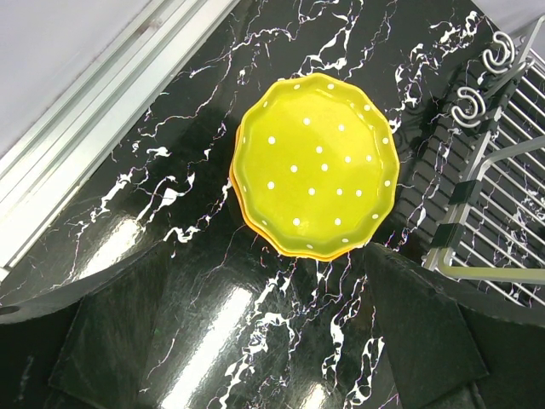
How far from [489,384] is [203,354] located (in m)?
0.32

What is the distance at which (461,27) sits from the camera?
49.2 centimetres

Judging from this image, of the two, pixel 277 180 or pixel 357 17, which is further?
pixel 357 17

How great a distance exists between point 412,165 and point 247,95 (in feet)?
0.77

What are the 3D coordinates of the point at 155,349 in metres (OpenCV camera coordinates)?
(-0.118, 0.142, 0.329)

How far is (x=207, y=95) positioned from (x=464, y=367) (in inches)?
14.00

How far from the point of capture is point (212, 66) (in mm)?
373

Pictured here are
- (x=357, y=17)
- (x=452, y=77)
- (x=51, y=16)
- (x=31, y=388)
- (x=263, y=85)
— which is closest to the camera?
(x=31, y=388)

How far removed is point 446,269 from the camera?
0.33 meters

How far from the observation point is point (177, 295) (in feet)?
1.11

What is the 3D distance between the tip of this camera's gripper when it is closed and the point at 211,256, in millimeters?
216

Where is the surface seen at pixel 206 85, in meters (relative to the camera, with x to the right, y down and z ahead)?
(-0.075, -0.136, 0.369)

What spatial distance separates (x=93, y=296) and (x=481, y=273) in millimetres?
314

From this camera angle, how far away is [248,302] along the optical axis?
1.182 ft

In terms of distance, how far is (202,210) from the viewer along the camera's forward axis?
1.163ft

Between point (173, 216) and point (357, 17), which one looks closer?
point (173, 216)

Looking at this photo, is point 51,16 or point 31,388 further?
point 51,16

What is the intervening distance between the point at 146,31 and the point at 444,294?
1.350ft

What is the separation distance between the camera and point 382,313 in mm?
126

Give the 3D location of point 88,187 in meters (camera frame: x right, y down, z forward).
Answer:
(-0.183, -0.019, 0.324)

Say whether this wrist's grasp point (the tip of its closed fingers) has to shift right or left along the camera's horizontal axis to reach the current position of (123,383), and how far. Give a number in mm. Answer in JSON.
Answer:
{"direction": "left", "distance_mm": 44}

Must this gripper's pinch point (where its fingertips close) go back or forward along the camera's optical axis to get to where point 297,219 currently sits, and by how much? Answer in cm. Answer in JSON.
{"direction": "forward", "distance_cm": 21.3}

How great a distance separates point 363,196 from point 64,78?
354 millimetres

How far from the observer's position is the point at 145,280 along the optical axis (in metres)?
0.12

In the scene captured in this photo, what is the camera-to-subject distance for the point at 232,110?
375 mm

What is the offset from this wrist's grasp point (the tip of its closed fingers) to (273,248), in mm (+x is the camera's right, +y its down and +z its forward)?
(2, 26, 225)

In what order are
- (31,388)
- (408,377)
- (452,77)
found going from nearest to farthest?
(31,388) < (408,377) < (452,77)
